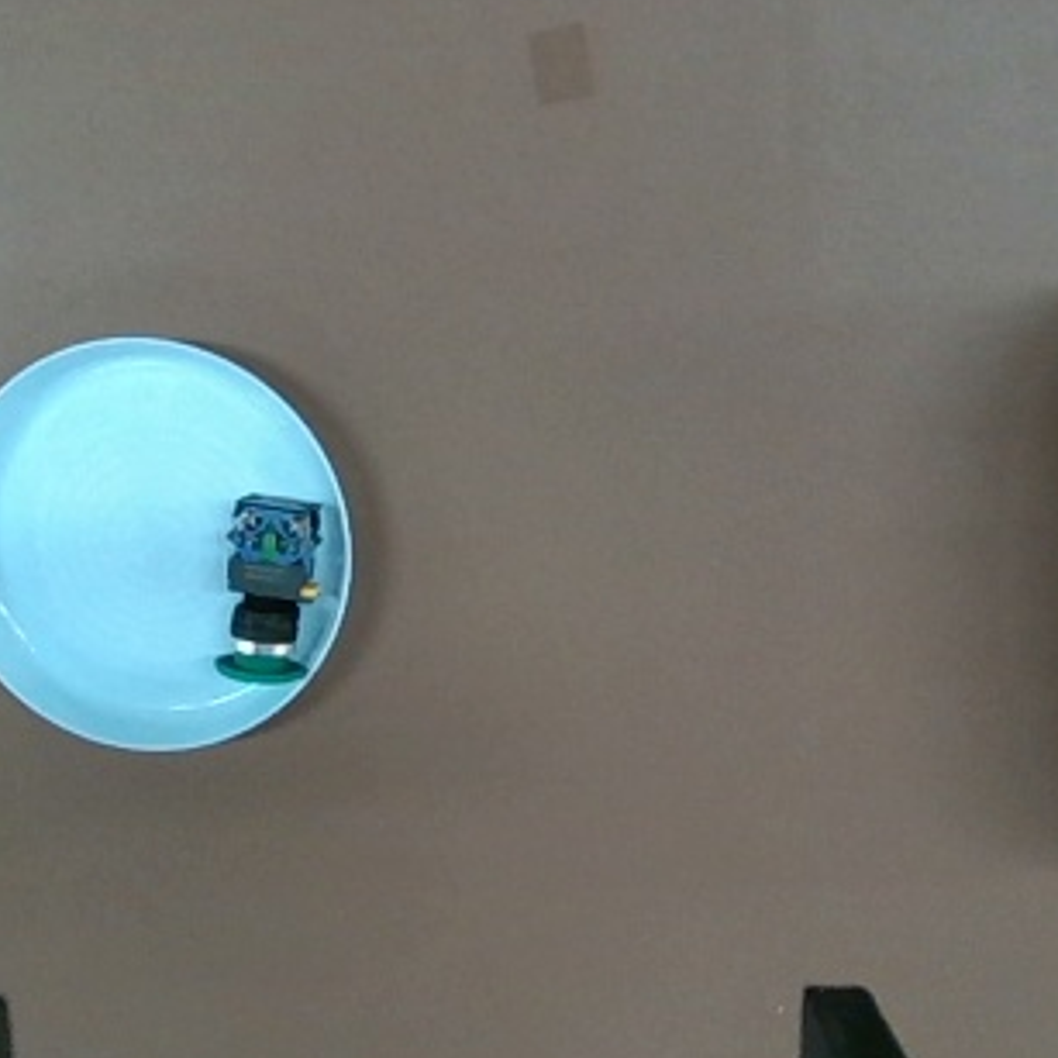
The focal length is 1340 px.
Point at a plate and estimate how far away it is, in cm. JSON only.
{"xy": [101, 470], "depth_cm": 59.4}
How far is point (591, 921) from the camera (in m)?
0.613
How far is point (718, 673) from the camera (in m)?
0.589
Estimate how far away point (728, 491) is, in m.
0.575
